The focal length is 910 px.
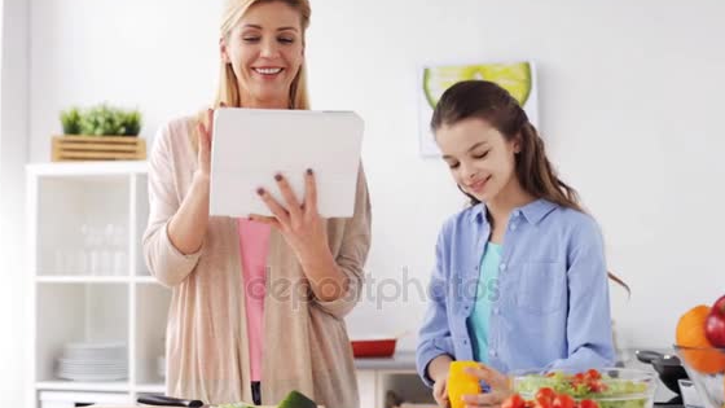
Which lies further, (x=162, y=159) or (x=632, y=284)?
(x=632, y=284)

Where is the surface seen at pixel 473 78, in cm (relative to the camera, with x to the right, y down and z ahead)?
(45, -51, 370)

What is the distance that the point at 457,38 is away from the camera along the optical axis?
380 cm

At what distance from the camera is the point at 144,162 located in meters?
3.57

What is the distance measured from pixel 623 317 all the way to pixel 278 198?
232 cm

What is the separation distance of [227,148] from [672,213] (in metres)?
2.51

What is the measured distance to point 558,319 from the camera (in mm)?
1673

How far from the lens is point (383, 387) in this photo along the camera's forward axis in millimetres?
3327

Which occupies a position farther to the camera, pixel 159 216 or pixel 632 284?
pixel 632 284

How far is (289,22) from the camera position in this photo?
70.9 inches

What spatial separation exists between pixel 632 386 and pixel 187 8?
3249 millimetres

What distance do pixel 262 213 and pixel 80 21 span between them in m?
2.85

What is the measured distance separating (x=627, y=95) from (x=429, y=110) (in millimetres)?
803

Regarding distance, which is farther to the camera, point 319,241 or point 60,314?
point 60,314

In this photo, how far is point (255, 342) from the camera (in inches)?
70.8

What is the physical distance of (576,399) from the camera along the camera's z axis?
3.83 feet

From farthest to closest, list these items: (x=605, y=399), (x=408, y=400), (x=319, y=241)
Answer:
(x=408, y=400)
(x=319, y=241)
(x=605, y=399)

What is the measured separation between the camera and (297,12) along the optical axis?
1.82 m

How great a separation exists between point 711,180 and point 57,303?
2.73m

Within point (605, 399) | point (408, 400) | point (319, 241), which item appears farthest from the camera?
point (408, 400)

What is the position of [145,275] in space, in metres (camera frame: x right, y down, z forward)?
(-0.87, 0.29, 3.65)

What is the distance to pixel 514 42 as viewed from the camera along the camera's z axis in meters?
3.74

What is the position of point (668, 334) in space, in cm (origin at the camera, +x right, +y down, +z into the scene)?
(121, 52, 357)
